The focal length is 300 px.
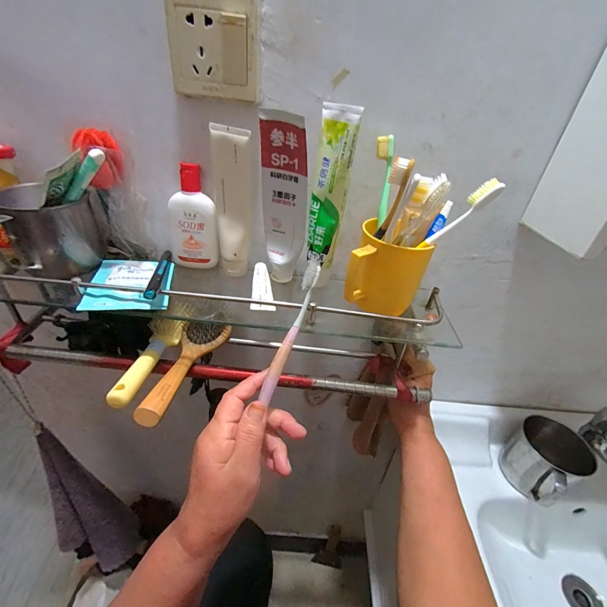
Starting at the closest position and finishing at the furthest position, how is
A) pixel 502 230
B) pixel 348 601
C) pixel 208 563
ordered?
pixel 208 563
pixel 502 230
pixel 348 601

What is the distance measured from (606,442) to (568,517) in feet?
0.507

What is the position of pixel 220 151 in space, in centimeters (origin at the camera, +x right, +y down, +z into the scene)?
(-9.0, -16.6, 33.2)

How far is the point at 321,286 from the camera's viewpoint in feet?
1.370

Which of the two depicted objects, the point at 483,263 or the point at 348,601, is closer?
the point at 483,263

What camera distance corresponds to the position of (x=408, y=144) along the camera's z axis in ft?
1.155

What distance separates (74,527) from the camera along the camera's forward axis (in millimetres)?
588

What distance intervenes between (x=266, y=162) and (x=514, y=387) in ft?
1.861

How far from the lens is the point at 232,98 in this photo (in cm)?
31.8

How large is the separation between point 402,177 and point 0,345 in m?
0.508

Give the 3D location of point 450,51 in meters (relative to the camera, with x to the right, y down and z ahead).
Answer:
(0.149, -0.255, 0.309)

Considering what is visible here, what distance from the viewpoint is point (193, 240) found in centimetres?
39.2

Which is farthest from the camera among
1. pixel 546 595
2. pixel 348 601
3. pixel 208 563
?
pixel 348 601

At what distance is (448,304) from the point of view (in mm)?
461

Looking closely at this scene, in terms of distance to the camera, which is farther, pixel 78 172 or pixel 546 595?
pixel 546 595

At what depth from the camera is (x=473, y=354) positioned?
51.2 centimetres

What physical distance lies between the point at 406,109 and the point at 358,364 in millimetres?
383

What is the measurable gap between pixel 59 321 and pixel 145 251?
163mm

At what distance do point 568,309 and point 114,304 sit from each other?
0.622 m

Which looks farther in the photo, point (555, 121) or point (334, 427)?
point (334, 427)

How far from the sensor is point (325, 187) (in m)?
0.342

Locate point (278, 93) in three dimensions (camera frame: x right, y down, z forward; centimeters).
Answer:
(-2.7, -23.0, 33.3)

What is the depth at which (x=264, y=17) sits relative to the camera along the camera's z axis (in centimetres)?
29.8
